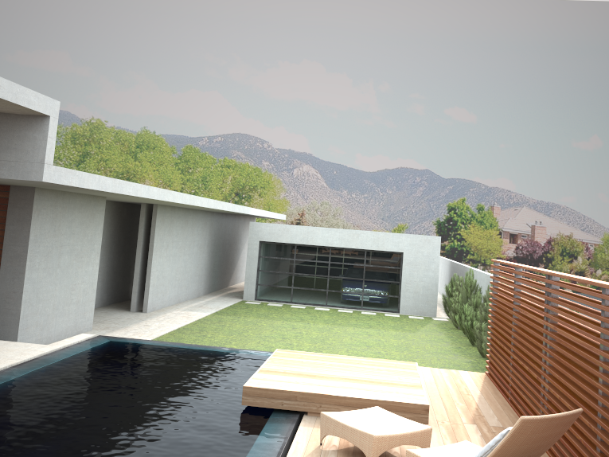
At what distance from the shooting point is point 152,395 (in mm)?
8173

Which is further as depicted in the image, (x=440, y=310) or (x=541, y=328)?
(x=440, y=310)

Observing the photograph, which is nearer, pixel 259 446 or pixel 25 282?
pixel 259 446

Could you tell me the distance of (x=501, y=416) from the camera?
8405mm

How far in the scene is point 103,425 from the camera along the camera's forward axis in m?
6.88

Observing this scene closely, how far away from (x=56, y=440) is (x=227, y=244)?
897 inches

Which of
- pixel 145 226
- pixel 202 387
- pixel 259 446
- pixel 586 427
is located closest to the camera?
pixel 586 427

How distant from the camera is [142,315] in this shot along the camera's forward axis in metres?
19.0

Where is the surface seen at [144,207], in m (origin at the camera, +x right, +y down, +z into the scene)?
(-4.45, -0.60, 19.67)

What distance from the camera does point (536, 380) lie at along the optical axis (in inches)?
310

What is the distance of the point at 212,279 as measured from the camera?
88.9ft

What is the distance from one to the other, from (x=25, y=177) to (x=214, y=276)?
17728mm

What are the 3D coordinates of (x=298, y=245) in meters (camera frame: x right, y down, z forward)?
(-0.23, 0.59, 25.34)

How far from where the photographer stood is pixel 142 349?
10.8m

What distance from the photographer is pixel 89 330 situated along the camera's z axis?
15.8 meters

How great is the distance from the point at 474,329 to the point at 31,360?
38.4ft

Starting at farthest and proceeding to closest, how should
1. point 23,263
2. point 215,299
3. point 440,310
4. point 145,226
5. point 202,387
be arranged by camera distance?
point 440,310, point 215,299, point 145,226, point 23,263, point 202,387

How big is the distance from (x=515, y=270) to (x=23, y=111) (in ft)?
22.6

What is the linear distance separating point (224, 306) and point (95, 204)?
27.4 ft

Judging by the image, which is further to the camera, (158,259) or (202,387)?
(158,259)

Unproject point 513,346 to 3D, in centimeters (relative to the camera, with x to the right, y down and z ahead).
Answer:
(265, 148, 907)

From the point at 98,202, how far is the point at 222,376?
24.3ft

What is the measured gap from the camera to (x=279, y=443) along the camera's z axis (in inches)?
266
